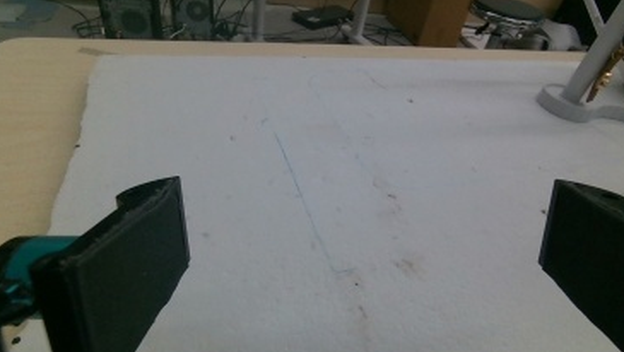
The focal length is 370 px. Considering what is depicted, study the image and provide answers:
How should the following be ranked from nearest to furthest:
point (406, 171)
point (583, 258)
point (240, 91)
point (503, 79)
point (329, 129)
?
1. point (583, 258)
2. point (406, 171)
3. point (329, 129)
4. point (240, 91)
5. point (503, 79)

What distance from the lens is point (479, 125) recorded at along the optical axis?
0.34 metres

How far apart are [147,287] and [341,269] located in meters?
0.14

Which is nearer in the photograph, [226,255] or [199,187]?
[226,255]

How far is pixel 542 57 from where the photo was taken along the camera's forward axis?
0.58 m

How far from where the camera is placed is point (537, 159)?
1.016 ft

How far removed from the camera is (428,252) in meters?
0.22

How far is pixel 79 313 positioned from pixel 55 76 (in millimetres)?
354

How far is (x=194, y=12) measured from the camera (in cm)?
145.8

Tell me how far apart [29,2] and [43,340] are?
2.42 meters

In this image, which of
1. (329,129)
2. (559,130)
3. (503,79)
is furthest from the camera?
(503,79)

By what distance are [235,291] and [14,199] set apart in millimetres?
150

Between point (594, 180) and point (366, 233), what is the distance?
22.1cm

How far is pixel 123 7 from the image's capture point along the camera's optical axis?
1.26 meters

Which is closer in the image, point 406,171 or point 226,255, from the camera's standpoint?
point 226,255

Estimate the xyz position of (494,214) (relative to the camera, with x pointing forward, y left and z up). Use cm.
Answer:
(24.9, -12.6, -2.6)

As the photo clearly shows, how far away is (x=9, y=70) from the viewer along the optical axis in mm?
327

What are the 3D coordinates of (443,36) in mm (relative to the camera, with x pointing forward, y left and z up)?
(2249, -818, 865)

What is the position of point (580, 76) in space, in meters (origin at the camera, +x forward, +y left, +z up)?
(0.367, -0.277, 0.103)

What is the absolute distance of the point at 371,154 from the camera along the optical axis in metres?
0.28

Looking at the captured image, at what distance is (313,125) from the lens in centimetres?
29.7

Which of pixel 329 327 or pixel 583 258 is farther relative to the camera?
pixel 329 327

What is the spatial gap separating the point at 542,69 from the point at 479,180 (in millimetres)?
310
